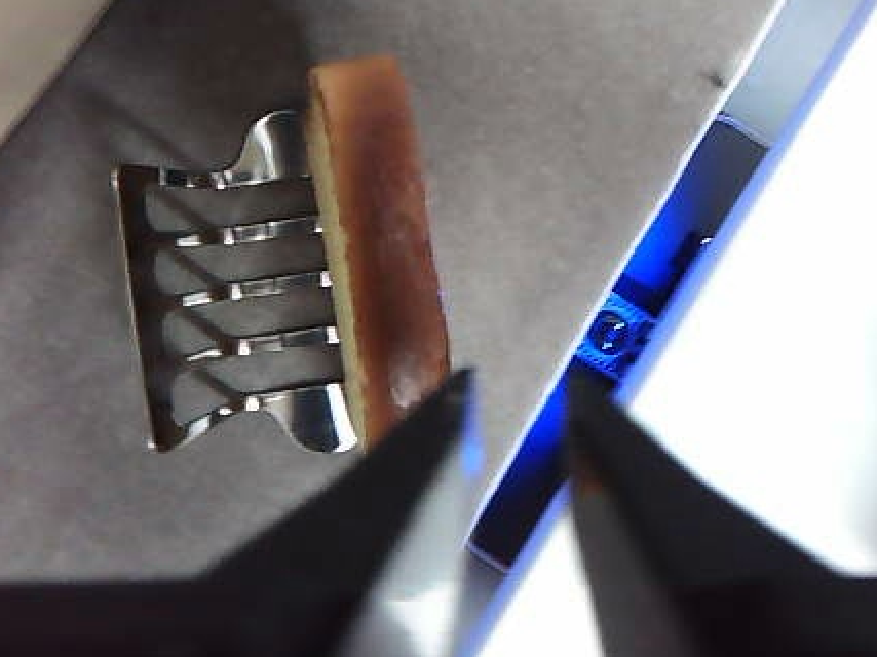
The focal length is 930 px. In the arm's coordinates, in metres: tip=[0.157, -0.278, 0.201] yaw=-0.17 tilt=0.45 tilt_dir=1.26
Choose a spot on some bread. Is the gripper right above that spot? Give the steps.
Bread: pixel (364, 157)
Spot straight below the gripper: (484, 333)
Gap right in the picture: about -0.027 m
Gap up in the picture: about 0.042 m
Picture right, in the arm's axes = (cos(yaw), sin(yaw)) = (cos(-0.17), sin(-0.17)) = (0.986, -0.169)
Picture up, in the arm's axes = (-sin(yaw), cos(yaw)) = (0.169, 0.986)
Move = gap right * picture right + gap up * picture up = -0.027 * (0.986, -0.169) + 0.042 * (0.169, 0.986) = (-0.020, 0.046) m
Goal = tip + move = (0.157, -0.278) + (-0.020, 0.046) = (0.137, -0.232) m
Distance to move = sqrt((-0.020)^2 + 0.046^2) = 0.050 m
Lined up (within 0.02 m)? 0.050 >= 0.02, so no
